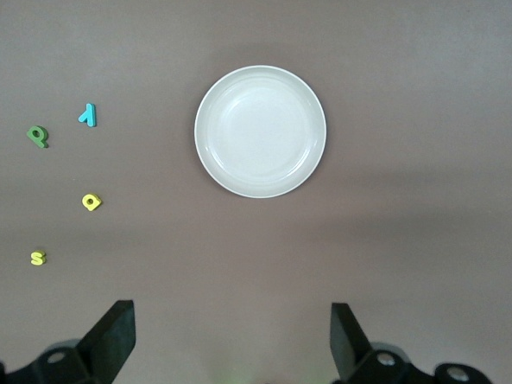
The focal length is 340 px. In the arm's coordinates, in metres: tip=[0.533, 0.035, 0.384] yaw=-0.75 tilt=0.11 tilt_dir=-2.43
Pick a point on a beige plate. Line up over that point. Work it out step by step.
Beige plate: at (261, 131)
Going straight down, the gripper lands at: (251, 171)
Offset right in the image ≈ 0.016 m
Offset up in the image ≈ 0.065 m
Image right, in the arm's axes = (cos(yaw), sin(yaw)) = (cos(-0.75), sin(-0.75)) = (0.732, -0.682)
Image up, in the arm's axes = (-sin(yaw), cos(yaw)) = (0.682, 0.732)
Move = offset right * image right + offset up * image up = 0.016 * (0.732, -0.682) + 0.065 * (0.682, 0.732) = (0.056, 0.037) m
Goal = tip + move = (0.533, 0.035) + (0.056, 0.037) = (0.589, 0.072) m
Distance to move = sqrt(0.056^2 + 0.037^2) = 0.067 m
Lined up before the move (within 0.02 m)? 0.067 >= 0.02, so no
